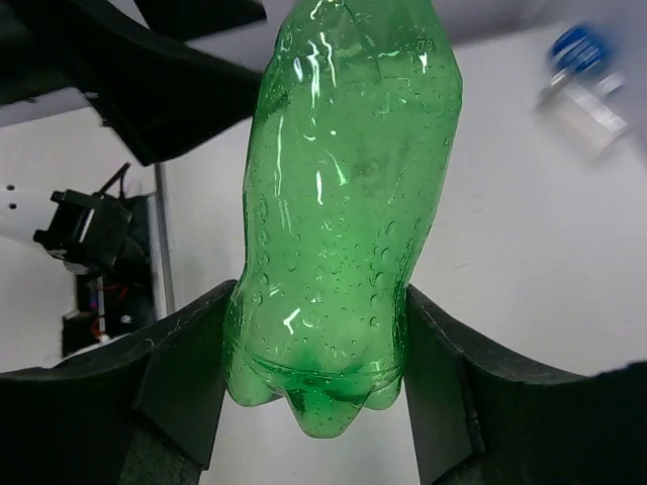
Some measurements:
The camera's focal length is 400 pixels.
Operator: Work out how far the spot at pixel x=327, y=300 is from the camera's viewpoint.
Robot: Around 11.3 centimetres
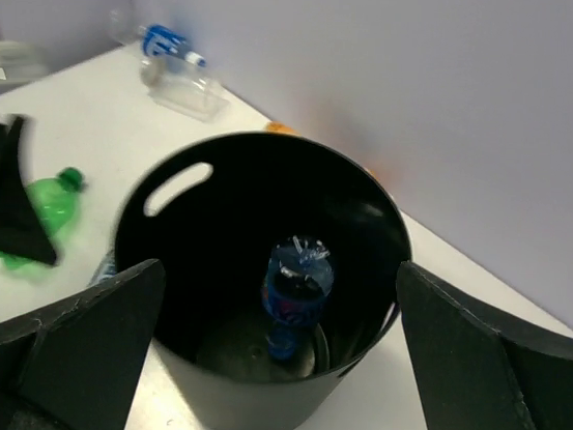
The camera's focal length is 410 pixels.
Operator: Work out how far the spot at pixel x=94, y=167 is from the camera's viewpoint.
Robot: Around 61.3 centimetres
